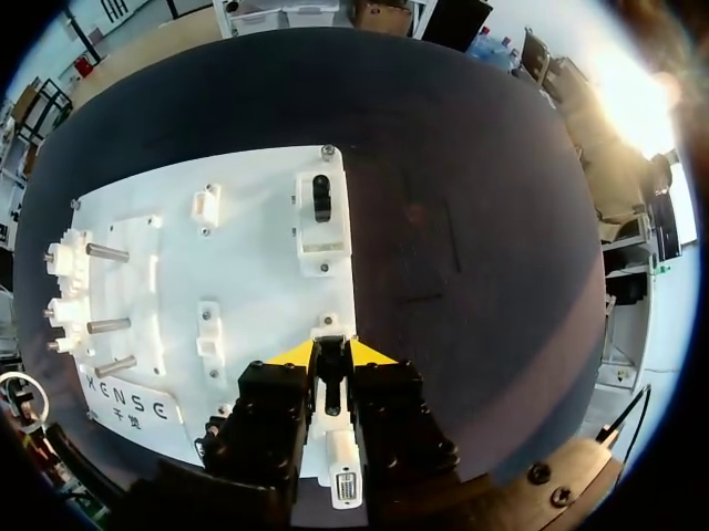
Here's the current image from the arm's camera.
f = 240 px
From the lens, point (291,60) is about 17 cm away.
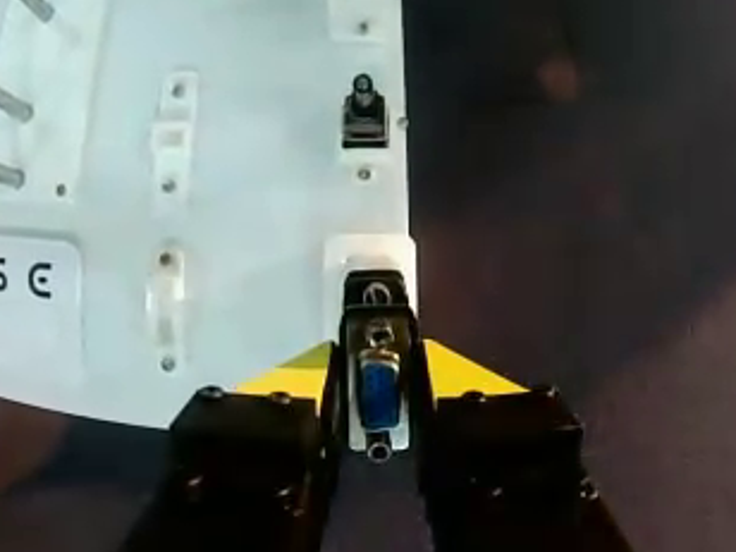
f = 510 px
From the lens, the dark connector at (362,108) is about 17 cm away.
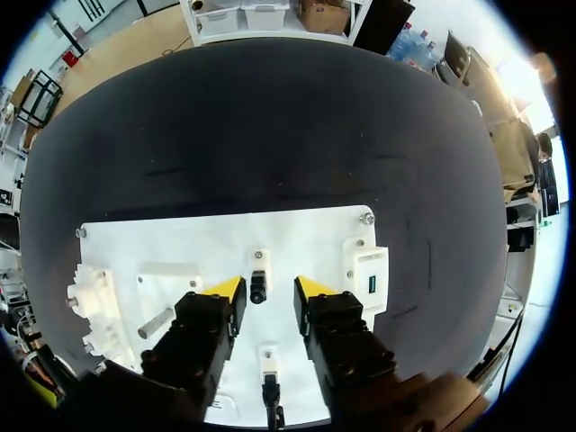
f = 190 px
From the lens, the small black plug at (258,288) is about 9 cm away.
